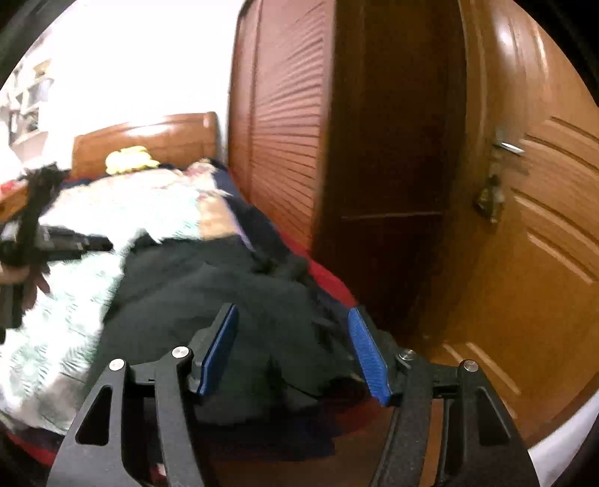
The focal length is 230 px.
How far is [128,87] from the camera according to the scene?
1.323 m

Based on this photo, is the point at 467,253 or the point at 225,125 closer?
the point at 467,253

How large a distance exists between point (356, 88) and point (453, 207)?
1.848 ft

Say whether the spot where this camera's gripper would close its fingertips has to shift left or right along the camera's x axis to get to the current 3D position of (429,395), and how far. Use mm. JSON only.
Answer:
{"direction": "right", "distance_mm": 40}

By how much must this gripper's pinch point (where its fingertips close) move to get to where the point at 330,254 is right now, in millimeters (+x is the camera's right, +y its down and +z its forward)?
(90, -22, 421)

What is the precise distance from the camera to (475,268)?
2.015 ft

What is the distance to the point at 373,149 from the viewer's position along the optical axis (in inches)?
18.27

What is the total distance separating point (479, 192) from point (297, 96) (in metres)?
0.650

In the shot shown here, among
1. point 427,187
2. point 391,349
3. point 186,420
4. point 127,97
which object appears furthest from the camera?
point 127,97

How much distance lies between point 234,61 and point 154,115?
2.889 feet

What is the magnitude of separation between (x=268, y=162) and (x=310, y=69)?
1.390ft

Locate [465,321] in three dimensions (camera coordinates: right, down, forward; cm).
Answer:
(64.6, 27.4, 64.7)

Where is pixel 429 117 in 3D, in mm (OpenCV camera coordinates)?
(384, -366, 484)

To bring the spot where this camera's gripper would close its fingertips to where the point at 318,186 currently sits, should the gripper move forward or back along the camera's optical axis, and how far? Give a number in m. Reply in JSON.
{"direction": "forward", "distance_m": 0.363}

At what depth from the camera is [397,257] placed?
663mm

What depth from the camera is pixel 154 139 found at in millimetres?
1605

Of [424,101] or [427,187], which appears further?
[427,187]

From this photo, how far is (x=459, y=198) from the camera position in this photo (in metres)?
0.643

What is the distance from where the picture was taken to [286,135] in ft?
2.078

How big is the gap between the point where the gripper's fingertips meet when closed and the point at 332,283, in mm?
347

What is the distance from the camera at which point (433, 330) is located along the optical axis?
795 mm

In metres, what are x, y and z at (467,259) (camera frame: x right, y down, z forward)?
(0.618, 0.039, 0.641)

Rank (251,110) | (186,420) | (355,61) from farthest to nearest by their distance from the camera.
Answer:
(251,110), (355,61), (186,420)

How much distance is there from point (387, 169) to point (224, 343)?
54.0 centimetres

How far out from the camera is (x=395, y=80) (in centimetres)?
40.0

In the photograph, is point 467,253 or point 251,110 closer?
point 467,253

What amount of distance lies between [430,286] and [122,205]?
1.420 metres
